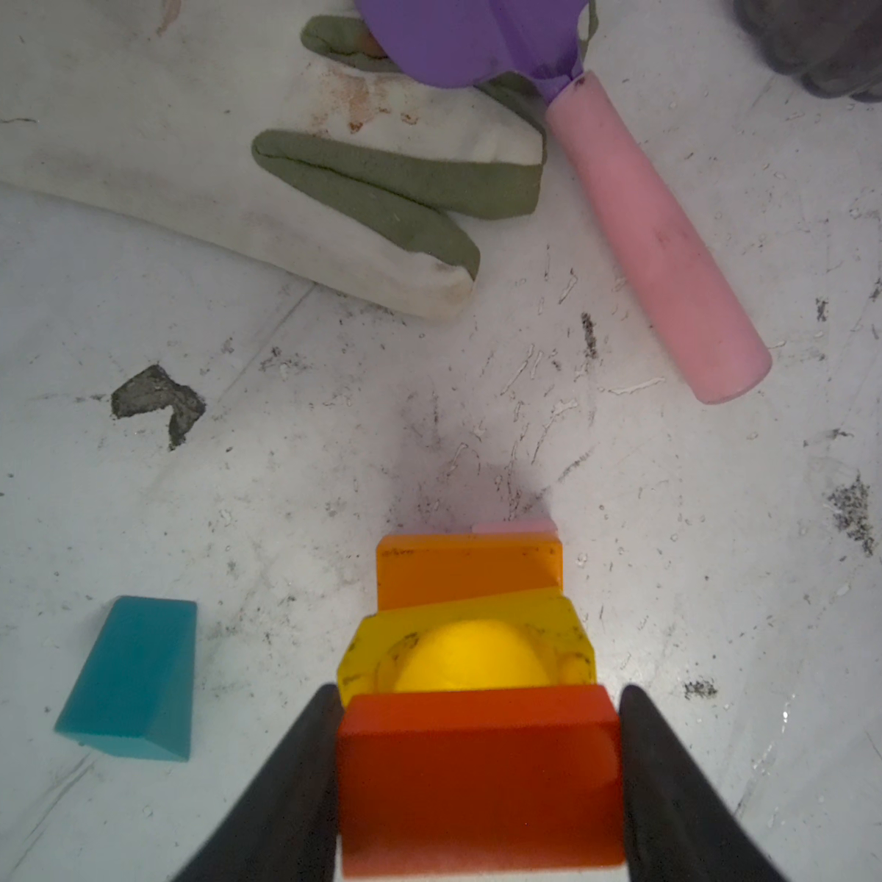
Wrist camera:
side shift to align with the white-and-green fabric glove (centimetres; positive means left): +10
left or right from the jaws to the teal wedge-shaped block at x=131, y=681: left
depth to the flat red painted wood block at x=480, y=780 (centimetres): 8
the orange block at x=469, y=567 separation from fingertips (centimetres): 6
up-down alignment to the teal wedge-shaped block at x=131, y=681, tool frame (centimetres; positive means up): -6
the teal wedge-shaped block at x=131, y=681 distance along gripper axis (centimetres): 5
